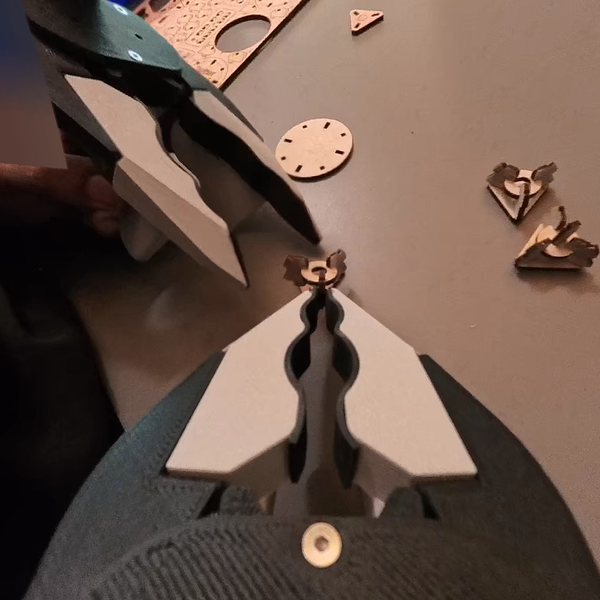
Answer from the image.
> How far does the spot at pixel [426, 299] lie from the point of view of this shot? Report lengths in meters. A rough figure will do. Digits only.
0.16
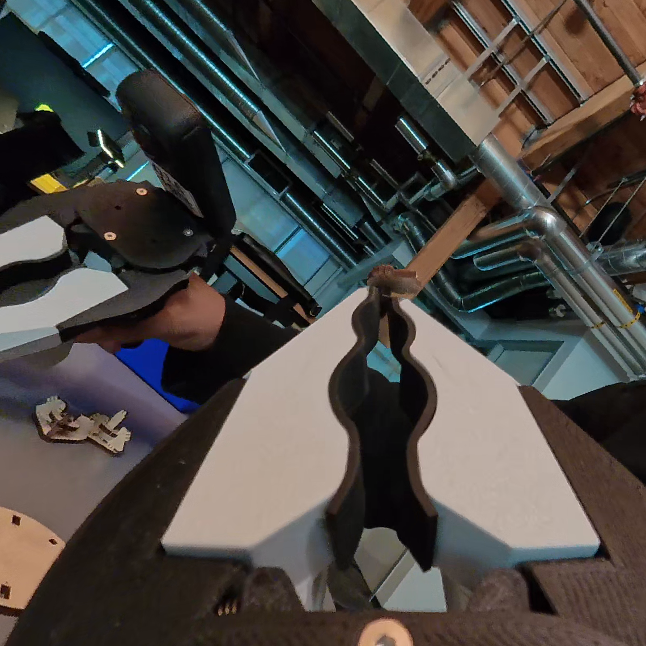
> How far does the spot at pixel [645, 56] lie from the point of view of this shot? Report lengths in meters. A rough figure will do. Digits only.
2.36
